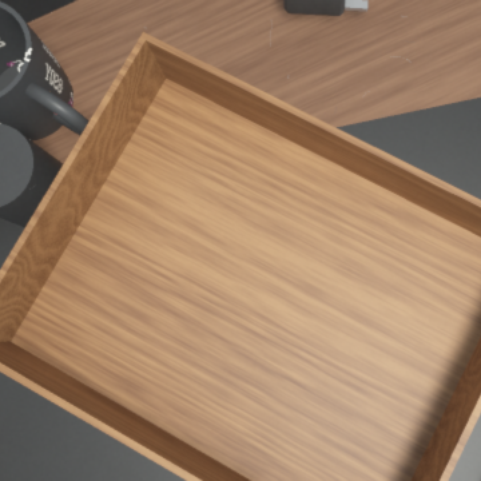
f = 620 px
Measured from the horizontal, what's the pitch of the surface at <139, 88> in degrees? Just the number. 90
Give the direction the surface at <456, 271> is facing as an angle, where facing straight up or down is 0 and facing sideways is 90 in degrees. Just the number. 0
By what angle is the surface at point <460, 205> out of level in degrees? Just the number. 89
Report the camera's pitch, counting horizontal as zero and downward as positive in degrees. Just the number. 79
